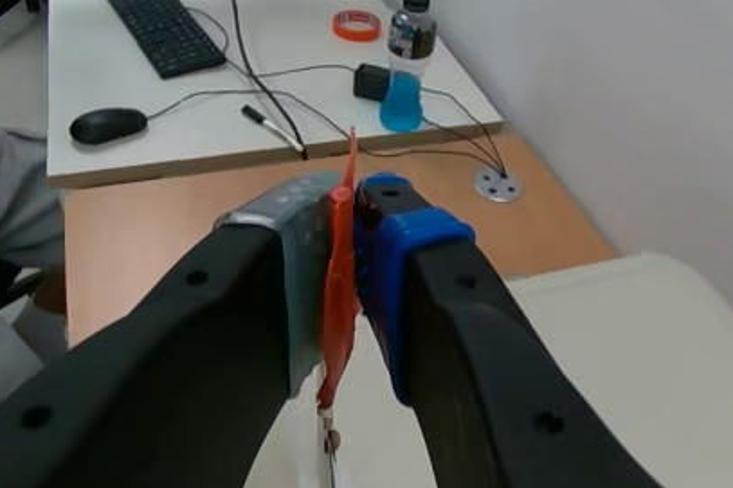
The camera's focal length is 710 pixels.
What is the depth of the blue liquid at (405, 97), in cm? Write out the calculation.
Real size ≈ 9.4 cm
Opposite edges: (397, 130), (411, 74)
Size in the image = √((411 - 397)² + (130 - 74)²) = 58 px
Depth = focal length · real size / size in the image = 710 · 9.4 / 58 = 115.1 cm
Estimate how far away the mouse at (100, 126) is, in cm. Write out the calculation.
Real size ≈ 10.3 cm
Opposite edges: (71, 134), (144, 116)
Size in the image = √((144 - 71)² + (134 - 116)²) = 75 px
Depth = focal length · real size / size in the image = 710 · 10.3 / 75 = 97.5 cm
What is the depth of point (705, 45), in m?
0.787
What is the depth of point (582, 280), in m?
0.633
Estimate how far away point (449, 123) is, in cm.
116.1
